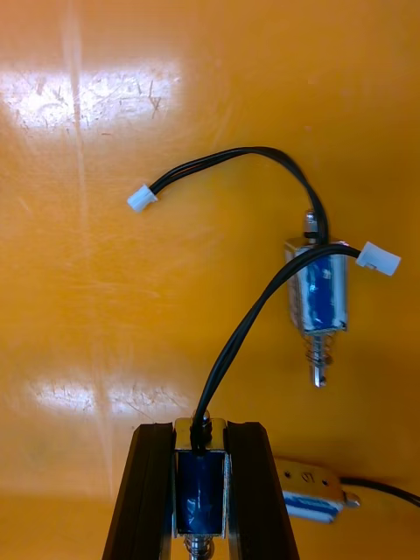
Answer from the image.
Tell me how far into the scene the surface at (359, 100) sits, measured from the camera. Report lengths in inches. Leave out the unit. 4.0
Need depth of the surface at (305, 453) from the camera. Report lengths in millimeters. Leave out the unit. 144
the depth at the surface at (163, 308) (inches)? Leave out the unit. 5.0
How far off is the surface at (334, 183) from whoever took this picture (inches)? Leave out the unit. 4.3
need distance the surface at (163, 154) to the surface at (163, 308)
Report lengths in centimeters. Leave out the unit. 5.4
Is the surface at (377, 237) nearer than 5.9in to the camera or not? yes
